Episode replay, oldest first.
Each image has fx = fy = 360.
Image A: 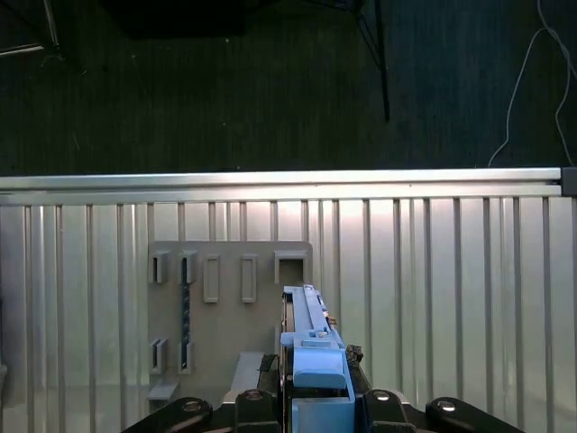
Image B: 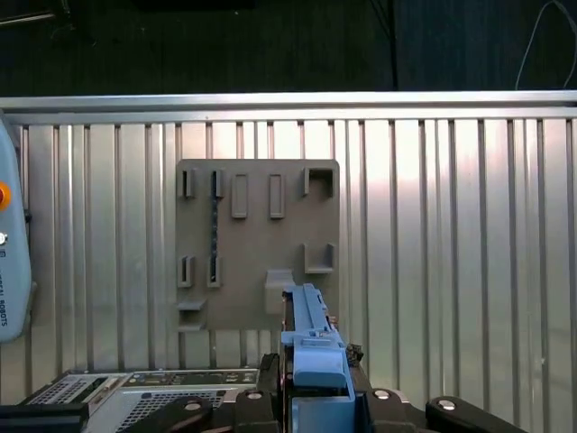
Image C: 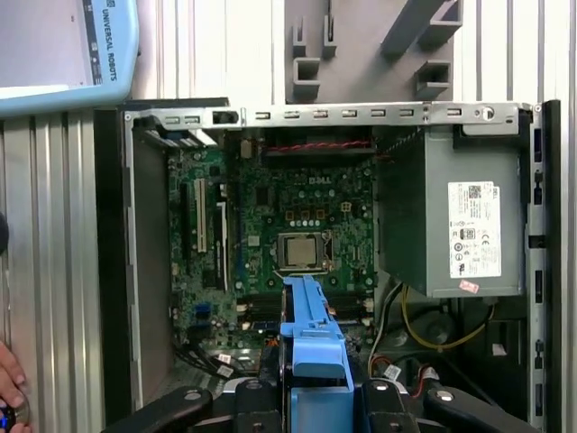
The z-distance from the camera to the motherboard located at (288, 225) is 17 in.
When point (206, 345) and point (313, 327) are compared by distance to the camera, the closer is point (313, 327).
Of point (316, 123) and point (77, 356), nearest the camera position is point (316, 123).
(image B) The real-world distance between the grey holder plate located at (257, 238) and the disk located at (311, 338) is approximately 12 in.
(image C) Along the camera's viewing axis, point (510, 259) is 11 in out.
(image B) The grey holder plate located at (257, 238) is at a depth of 18 in.
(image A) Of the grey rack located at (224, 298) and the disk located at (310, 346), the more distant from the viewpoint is the grey rack.
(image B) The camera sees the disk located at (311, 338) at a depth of 5 in.
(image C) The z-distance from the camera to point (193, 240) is 17 in.
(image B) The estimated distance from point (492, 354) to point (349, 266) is 9 in.
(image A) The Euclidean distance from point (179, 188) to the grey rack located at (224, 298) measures 6 in.
